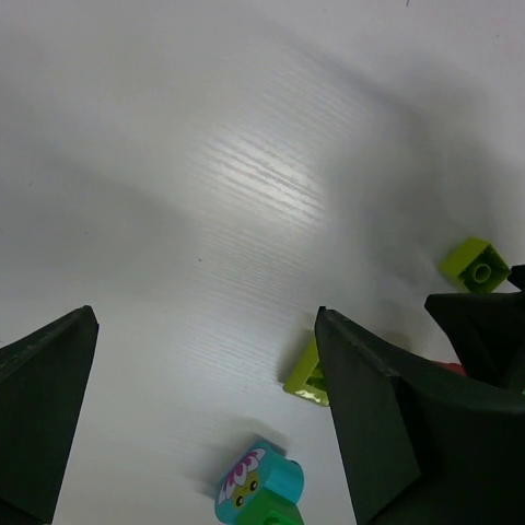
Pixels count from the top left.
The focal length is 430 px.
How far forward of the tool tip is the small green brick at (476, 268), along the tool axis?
Approx. 3.8 inches.
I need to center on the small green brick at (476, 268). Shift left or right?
I'd say right.
